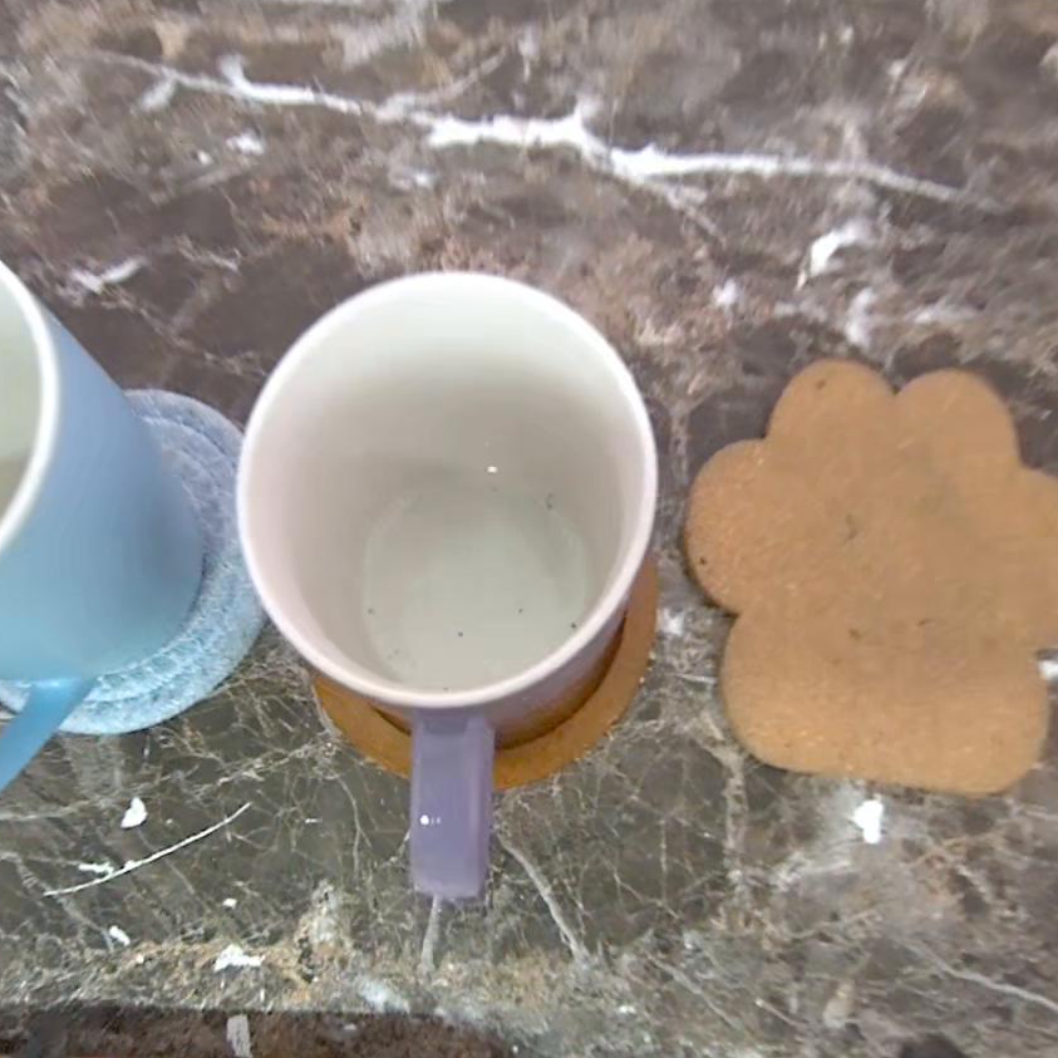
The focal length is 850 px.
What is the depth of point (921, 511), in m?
0.25
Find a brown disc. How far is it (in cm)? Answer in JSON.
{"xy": [581, 728], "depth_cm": 24.3}
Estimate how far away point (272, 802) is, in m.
0.26
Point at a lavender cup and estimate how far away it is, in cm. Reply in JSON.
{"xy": [453, 508], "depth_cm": 26.5}
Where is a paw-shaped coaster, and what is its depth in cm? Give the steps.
Location: (895, 571)
Edges: (862, 781), (916, 378)
Size in the image = √((916 − 862)² + (781 − 378)²) = 407 px
Actual size ≈ 11.8 cm
Depth = focal length × actual size / size in the image = 850 × 11.8 / 407 = 24.6 cm
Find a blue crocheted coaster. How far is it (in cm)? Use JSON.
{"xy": [205, 636], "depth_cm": 26.2}
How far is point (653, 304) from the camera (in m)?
0.28
